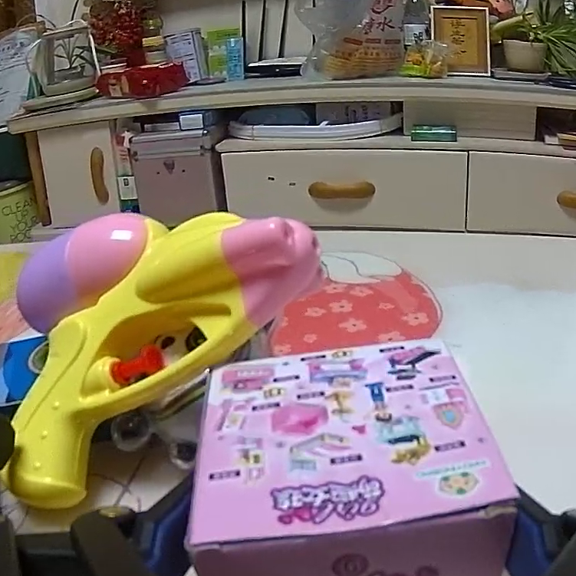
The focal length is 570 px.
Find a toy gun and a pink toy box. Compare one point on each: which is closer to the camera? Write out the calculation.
Toy gun: at (122, 288), depth ≈ 16.6 cm
Pink toy box: at (356, 492), depth ≈ 10.2 cm
Depths: 10.2 < 16.6
Closer: pink toy box
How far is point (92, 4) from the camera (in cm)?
120.7
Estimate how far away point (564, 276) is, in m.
0.293
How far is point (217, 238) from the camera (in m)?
0.156
